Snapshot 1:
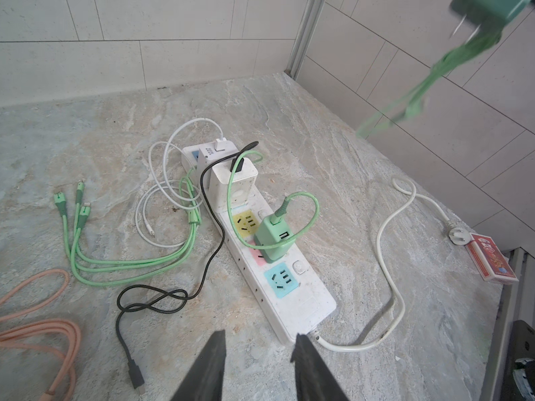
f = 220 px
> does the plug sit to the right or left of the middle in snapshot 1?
Right
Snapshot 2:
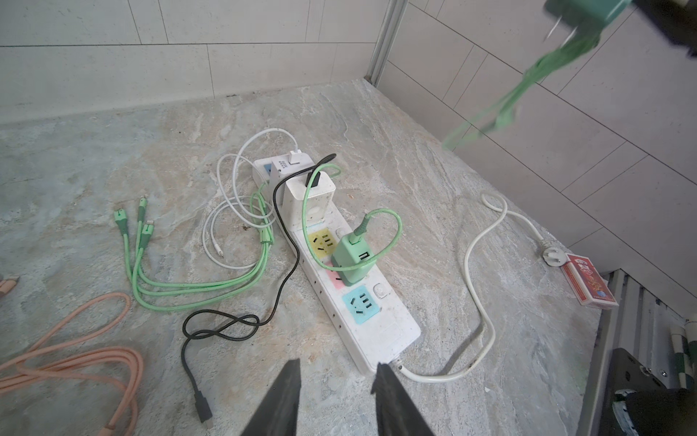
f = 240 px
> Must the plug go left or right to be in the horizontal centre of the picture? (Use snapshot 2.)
Left
